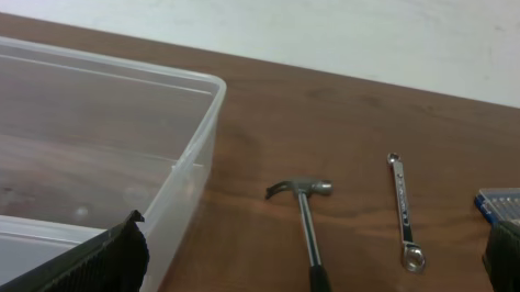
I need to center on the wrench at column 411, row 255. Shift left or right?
The wrench at column 411, row 255? right.
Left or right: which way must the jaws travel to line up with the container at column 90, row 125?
Hmm, left.
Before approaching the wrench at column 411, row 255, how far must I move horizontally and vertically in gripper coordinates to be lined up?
The alignment correction needed for the wrench at column 411, row 255 in gripper coordinates is 8.6 cm right and 16.7 cm down.
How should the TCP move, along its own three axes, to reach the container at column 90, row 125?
It's 21.9 cm left, 7.7 cm down and 24.0 cm forward in the gripper's frame.
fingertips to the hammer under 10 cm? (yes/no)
No
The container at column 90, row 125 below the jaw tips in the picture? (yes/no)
No.
